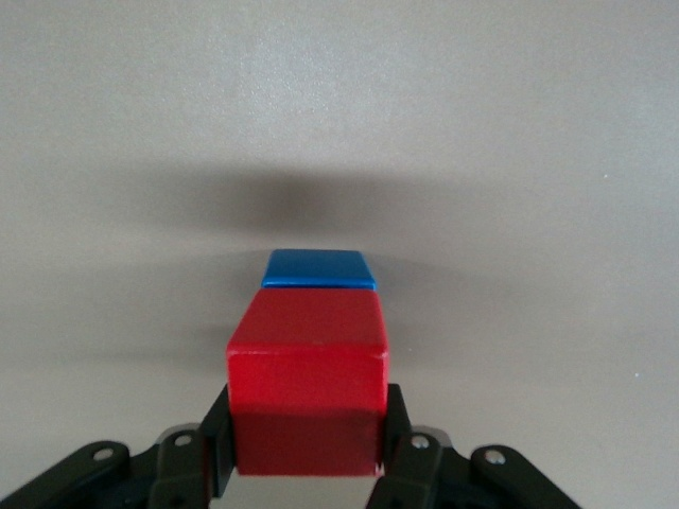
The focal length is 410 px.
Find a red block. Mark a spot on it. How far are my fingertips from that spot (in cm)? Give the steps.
Where the fingertips would meet: at (315, 405), depth ≈ 16.4 cm
Red block: at (308, 350), depth ≈ 12.4 cm
Forward = object depth - fingertip depth = 12.4 - 16.4 = -4.0 cm
Right of the fingertips ≈ 0.1 cm
Down from the fingertips ≈ -3.1 cm
Total distance = sqrt(forward^2 + right^2 + down^2) = sqrt((-4.0)^2 + 0.1^2 + (-3.1)^2) = 5.1 cm
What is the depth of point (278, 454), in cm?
13.1
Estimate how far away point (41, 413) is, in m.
0.232
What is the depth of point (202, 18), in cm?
18.5
